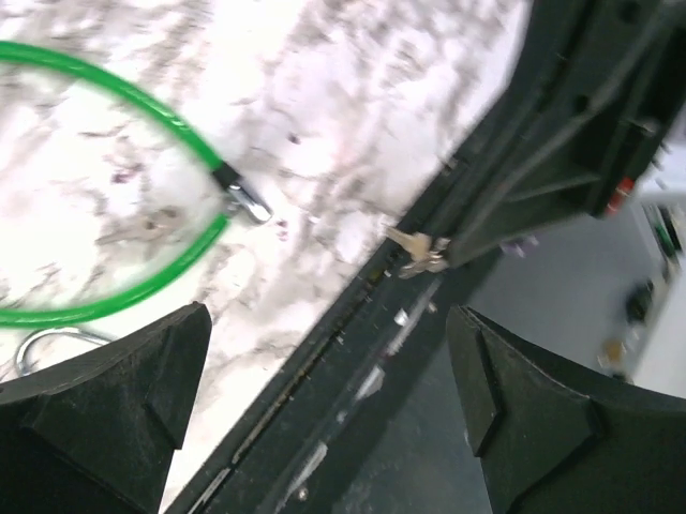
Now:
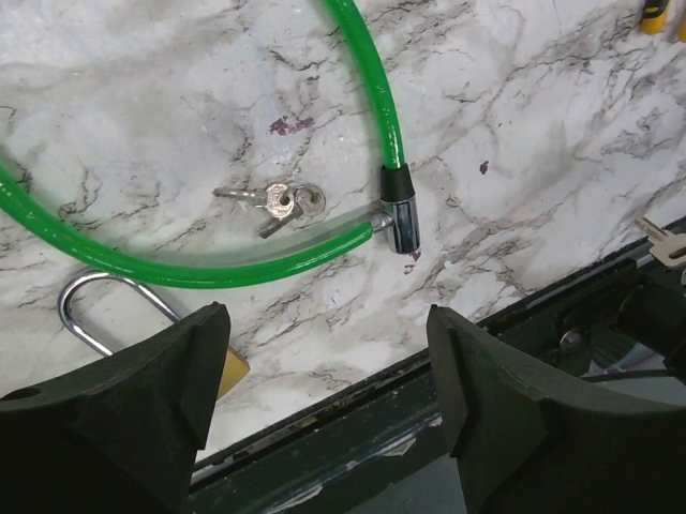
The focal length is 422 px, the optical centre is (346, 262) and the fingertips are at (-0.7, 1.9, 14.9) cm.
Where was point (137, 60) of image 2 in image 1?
out of view
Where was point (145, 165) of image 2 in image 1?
[33, 245]
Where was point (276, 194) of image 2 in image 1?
[141, 225]
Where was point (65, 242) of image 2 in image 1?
[4, 320]
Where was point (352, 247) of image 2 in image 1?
[219, 235]
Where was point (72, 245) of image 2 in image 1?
[7, 318]
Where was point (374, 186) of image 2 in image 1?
[217, 188]
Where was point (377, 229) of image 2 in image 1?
[230, 214]
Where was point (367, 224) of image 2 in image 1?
[221, 214]
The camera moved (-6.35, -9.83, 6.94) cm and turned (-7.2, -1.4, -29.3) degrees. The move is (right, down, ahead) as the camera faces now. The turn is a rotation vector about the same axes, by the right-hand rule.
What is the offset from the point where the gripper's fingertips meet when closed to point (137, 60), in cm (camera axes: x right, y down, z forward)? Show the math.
In image 1: out of view, so can't triangulate
Estimated depth ≈ 19.1 cm
Right of the camera ≈ -9.6 cm
Down from the camera ≈ -9.3 cm
Offset = (right, down, depth) - fingertips = (-9.6, -9.3, 19.1) - (-0.7, 1.9, 14.9) = (-8.9, -11.2, 4.2) cm
Is that point where the fingertips would close? no
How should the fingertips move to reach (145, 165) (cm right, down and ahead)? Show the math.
In image 1: (33, 245)
Lens distortion: small
Without the rotation = (33, 245) rotated by (7.2, 1.4, 29.3) degrees = (100, 42)
Disparity in y = 42 - 165 = -123 px
Pixels from centre = 42 - 262 = -220 px
Depth = (focal length × move down - pixels from centre × move ahead) / disparity = (422 × (-9.83) - (-220) × 6.94) / (-123) = (-4148.26 - (-1526.8)) / (-123) = -2621.46 / (-123) = 21.3 cm
Right of the camera ≈ -10.3 cm
Down from the camera ≈ -4.9 cm
Offset = (right, down, depth) - fingertips = (-10.3, -4.9, 21.3) - (-0.7, 1.9, 14.9) = (-9.6, -6.8, 6.4) cm
Is that point where the fingertips would close? no
